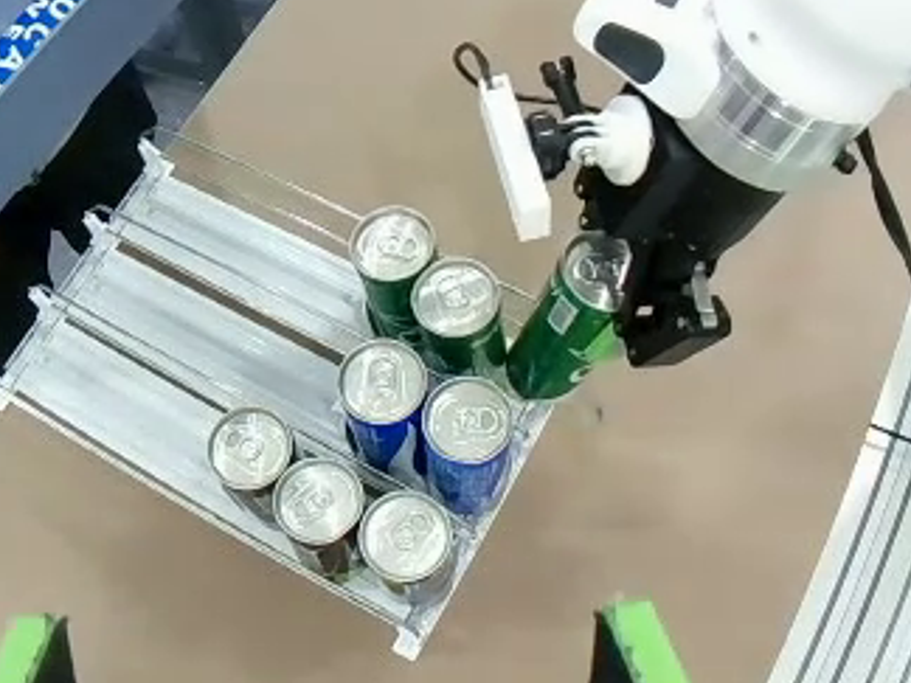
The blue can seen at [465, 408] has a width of 5 centimetres.
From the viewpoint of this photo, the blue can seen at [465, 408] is 56 centimetres away.
